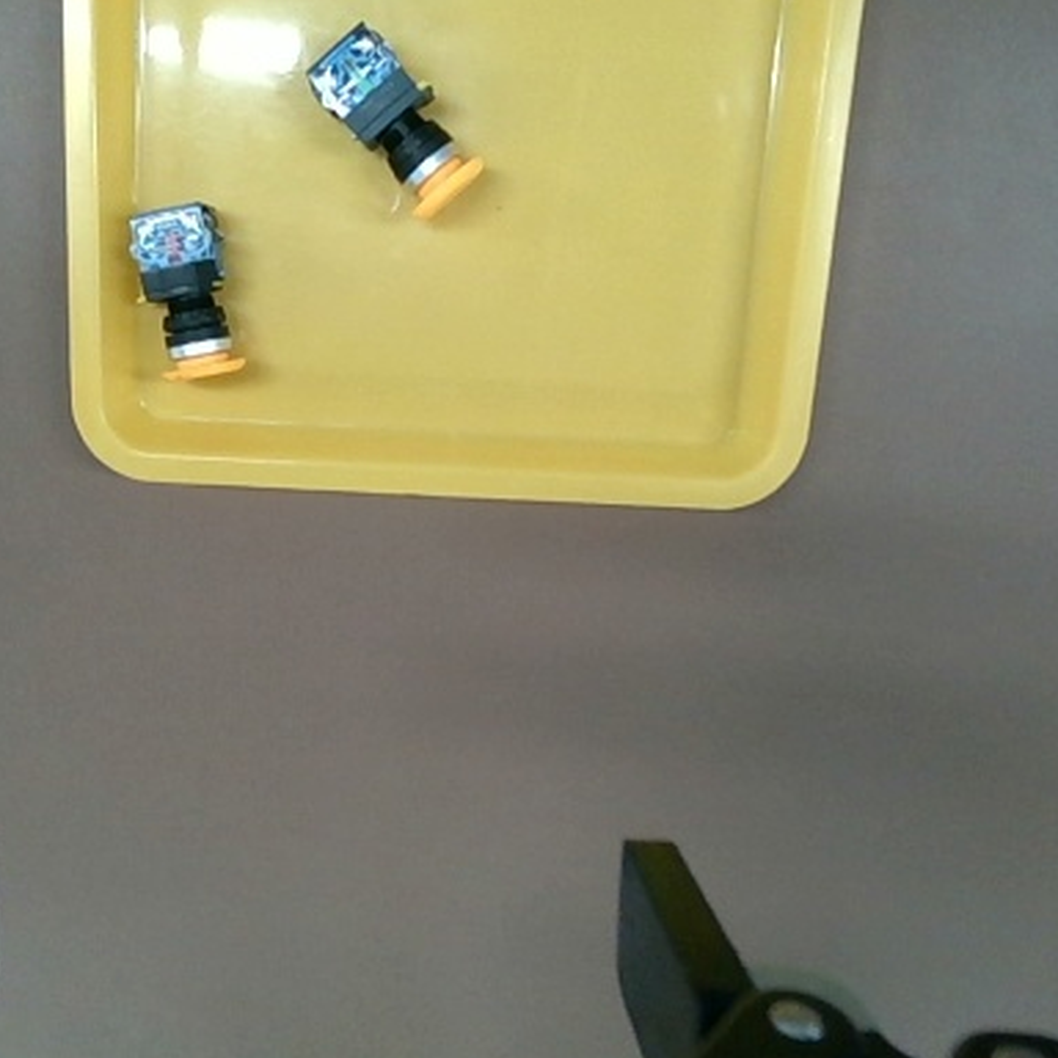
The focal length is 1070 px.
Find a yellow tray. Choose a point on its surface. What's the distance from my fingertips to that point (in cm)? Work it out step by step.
Where the fingertips would meet: at (317, 863), depth ~ 16.4 cm
Yellow tray: at (596, 334), depth ~ 50.0 cm
Forward = object depth - fingertip depth = 50.0 - 16.4 = 33.6 cm
Right of the fingertips ~ 10.9 cm
Down from the fingertips ~ -12.6 cm
Total distance = sqrt(forward**2 + right**2 + down**2) = sqrt(33.6**2 + 10.9**2 + (-12.6)**2) = 37.5 cm
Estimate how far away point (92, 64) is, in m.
0.455
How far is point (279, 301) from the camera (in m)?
0.501
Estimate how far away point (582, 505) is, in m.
0.516
